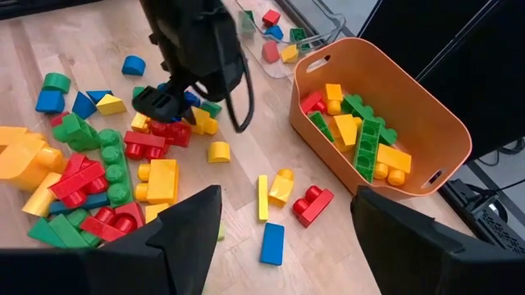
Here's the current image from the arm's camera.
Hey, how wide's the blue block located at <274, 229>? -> approx. 0.031 meters
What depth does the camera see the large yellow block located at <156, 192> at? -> approx. 0.383 meters
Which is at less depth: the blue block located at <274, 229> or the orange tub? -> the blue block
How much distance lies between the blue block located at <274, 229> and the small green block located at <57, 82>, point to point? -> approx. 0.442 meters
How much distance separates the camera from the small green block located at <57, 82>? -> approx. 0.451 meters
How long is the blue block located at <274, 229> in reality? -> approx. 0.056 meters
